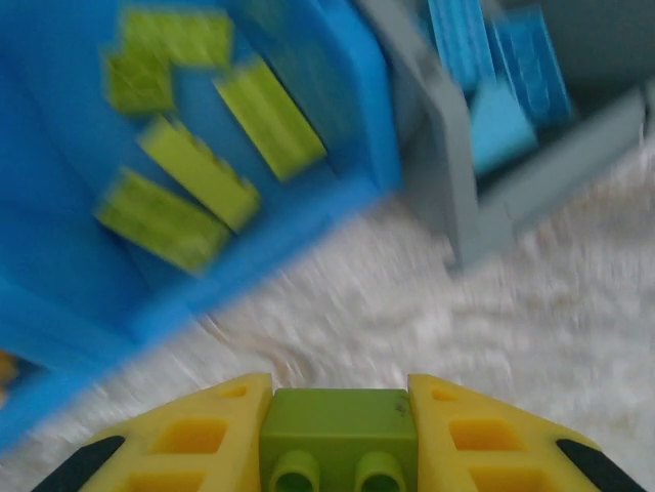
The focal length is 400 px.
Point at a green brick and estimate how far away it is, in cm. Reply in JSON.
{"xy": [329, 440], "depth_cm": 6.7}
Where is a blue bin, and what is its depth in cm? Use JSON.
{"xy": [87, 299], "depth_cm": 16.8}
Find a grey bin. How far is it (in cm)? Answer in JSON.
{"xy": [604, 38], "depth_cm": 19.3}
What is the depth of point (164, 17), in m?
0.24
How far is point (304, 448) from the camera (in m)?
0.07
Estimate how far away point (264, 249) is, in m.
0.18
